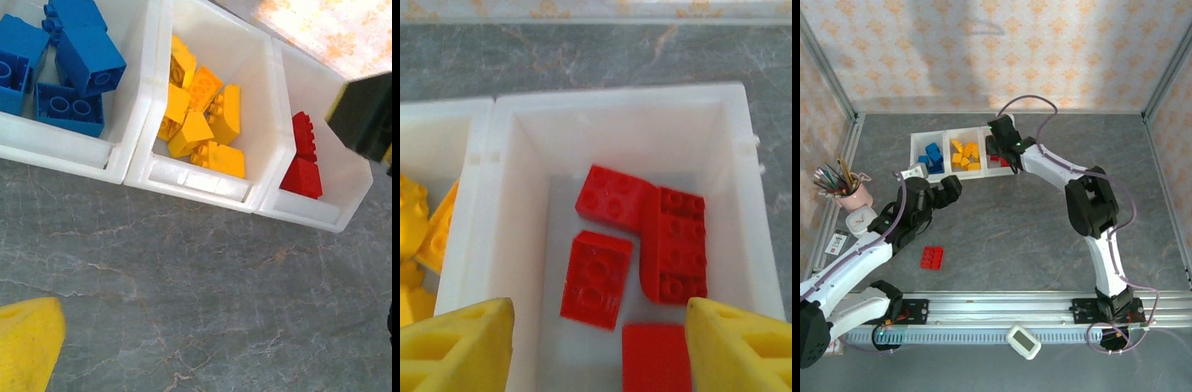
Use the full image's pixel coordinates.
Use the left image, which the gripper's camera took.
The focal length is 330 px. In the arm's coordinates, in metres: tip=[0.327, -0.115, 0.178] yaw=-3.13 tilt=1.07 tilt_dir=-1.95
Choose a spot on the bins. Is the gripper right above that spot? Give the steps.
Bins: pixel (198, 184)
Where the gripper would land: (82, 345)
Error right in the picture ≈ 0.059 m
Error up in the picture ≈ 0.118 m
Picture right, in the arm's axes = (cos(yaw), sin(yaw)) = (cos(-3.13), sin(-3.13)) = (-1.000, -0.012)
Picture up, in the arm's axes = (-sin(yaw), cos(yaw)) = (0.012, -1.000)
Move = error right × picture right + error up × picture up = 0.059 × (-1.000, -0.012) + 0.118 × (0.012, -1.000) = (-0.058, -0.119) m
Goal = tip + move = (0.327, -0.115) + (-0.058, -0.119) = (0.269, -0.234) m
Distance to move = √((-0.058)² + (-0.119)²) = 0.132 m
Lined up (within 0.02 m)? 0.132 ≥ 0.02, so no
